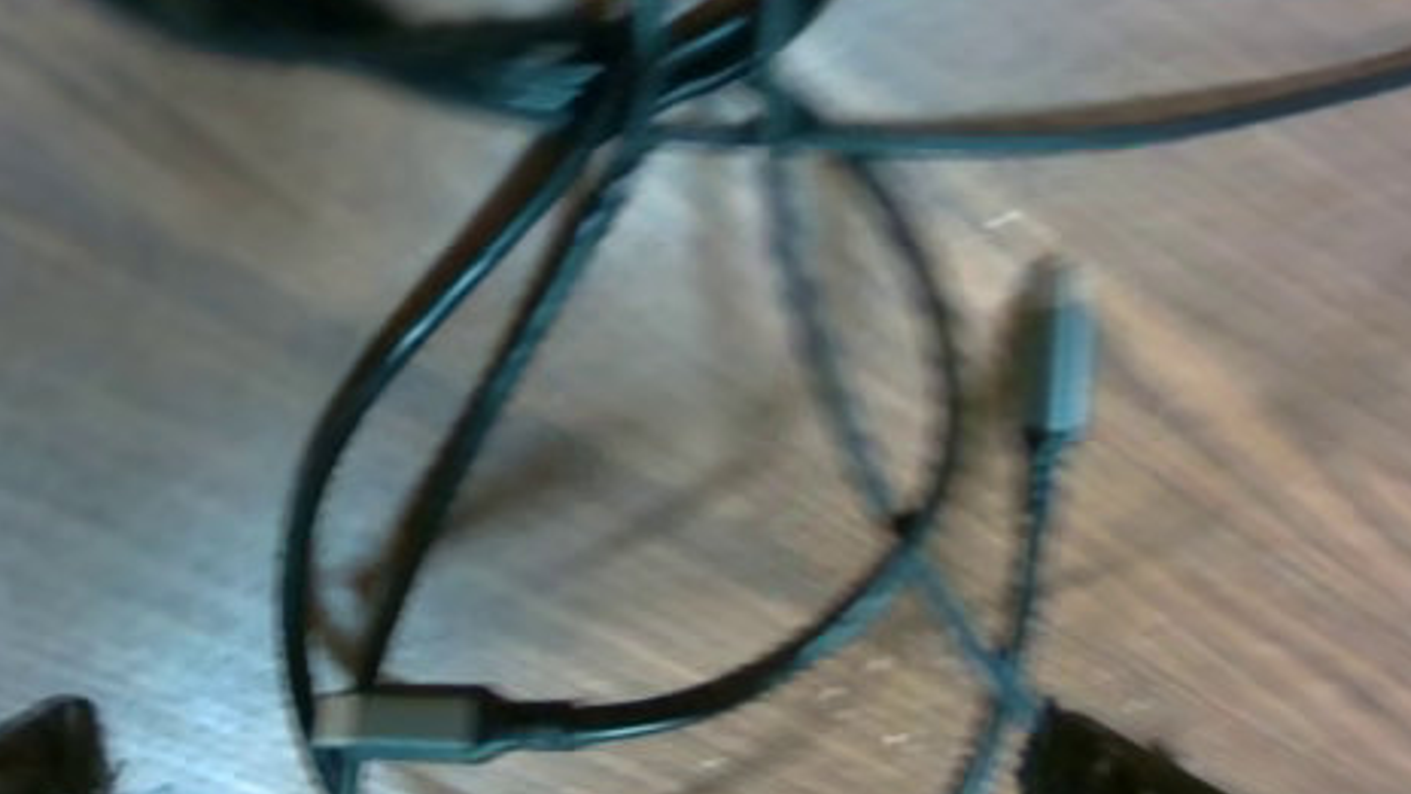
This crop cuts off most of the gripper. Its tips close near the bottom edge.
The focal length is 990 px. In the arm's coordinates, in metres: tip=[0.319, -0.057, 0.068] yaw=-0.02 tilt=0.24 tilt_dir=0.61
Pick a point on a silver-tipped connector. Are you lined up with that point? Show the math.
Silver-tipped connector: at (412, 725)
Going straight down, the gripper lands at: (484, 466)
Offset right in the image ≈ -0.014 m
Offset up in the image ≈ -0.044 m
Image right, in the arm's axes = (cos(yaw), sin(yaw)) = (cos(-0.02), sin(-0.02)) = (1.000, -0.020)
Image up, in the arm's axes = (-sin(yaw), cos(yaw)) = (0.020, 1.000)
Move = offset right · image right + offset up · image up = -0.014 · (1.000, -0.020) + (-0.044) · (0.020, 1.000) = (-0.015, -0.044) m
New position = tip + move = (0.319, -0.057) + (-0.015, -0.044) = (0.304, -0.101) m
Distance to move = √((-0.015)² + (-0.044)²) = 0.046 m
Lined up (within 0.02 m)? 0.046 ≥ 0.02, so no
